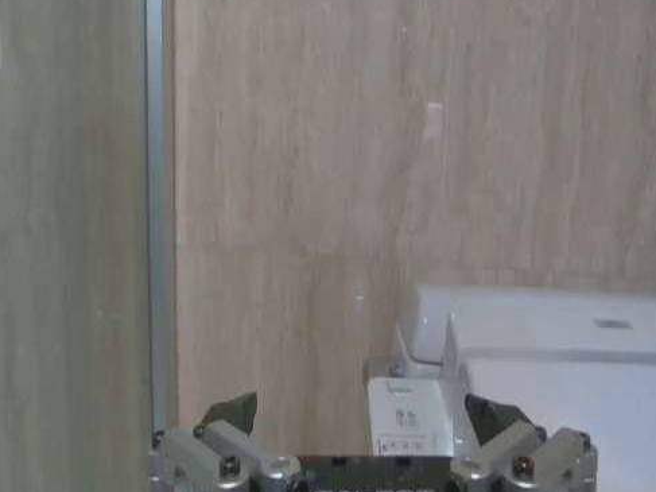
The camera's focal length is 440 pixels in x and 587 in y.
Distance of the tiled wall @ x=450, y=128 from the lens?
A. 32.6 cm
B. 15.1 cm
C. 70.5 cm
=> C
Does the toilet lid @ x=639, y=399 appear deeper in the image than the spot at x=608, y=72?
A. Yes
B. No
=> B
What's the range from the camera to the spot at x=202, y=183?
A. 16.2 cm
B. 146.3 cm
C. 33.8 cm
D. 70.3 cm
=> D
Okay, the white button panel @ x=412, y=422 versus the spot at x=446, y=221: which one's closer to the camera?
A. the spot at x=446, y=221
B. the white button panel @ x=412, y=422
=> B
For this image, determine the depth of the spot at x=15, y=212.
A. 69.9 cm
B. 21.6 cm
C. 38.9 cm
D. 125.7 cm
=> A
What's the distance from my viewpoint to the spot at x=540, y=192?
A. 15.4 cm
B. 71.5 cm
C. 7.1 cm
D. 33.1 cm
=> B
